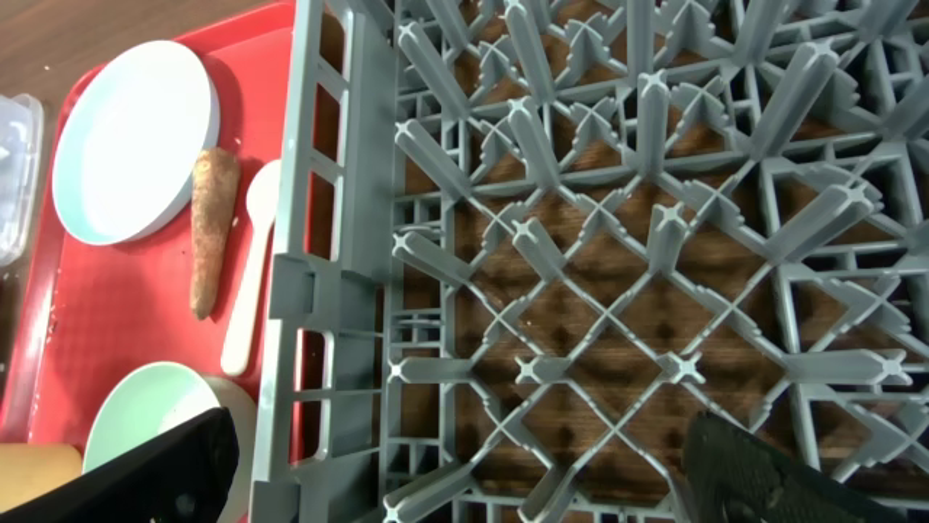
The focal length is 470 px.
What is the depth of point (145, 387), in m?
0.299
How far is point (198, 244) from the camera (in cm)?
33.7
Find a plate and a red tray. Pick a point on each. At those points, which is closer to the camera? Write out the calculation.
Plate: at (142, 122), depth ~ 42.1 cm
Red tray: at (108, 321), depth ~ 38.3 cm
Compare the depths: 38.3 < 42.1
Closer: red tray
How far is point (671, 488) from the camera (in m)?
0.208
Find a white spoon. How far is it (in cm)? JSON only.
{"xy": [263, 189], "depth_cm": 34.5}
